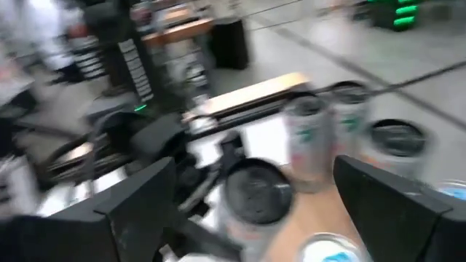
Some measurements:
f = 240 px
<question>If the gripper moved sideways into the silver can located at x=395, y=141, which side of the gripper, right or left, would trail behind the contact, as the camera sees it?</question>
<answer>Left.</answer>
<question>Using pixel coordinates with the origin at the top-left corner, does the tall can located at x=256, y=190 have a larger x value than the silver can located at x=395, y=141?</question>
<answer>No.</answer>
